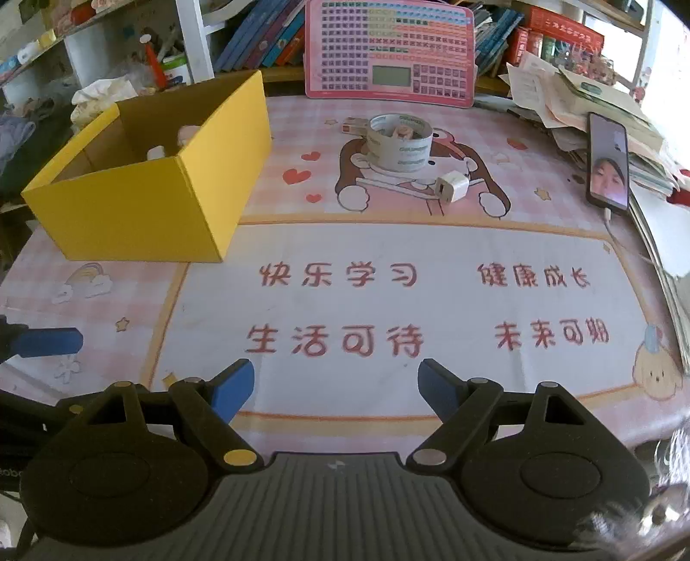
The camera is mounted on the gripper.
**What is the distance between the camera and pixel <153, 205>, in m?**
Its depth is about 0.236 meters.

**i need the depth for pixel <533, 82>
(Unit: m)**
Roughly 0.421 meters.

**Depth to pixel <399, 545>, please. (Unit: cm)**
3.6 centimeters from the camera.

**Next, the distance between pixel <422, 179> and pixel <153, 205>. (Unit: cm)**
29.7 centimeters

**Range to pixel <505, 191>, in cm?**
That's 35.4 centimeters.

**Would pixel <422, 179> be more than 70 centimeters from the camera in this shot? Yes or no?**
No

